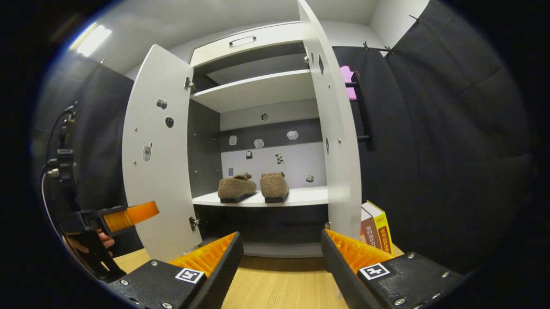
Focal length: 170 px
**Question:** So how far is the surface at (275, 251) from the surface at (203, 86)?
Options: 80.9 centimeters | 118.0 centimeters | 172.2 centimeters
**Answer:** 80.9 centimeters

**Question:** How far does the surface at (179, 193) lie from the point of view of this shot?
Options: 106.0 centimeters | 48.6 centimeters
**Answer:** 48.6 centimeters

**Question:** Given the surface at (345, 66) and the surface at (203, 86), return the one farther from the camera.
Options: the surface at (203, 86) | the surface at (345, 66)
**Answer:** the surface at (345, 66)

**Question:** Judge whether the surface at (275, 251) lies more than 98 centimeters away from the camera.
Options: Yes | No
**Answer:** No

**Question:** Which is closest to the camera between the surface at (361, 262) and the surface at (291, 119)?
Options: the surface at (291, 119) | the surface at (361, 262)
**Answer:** the surface at (361, 262)

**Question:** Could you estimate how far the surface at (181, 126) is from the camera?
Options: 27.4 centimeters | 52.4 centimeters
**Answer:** 52.4 centimeters

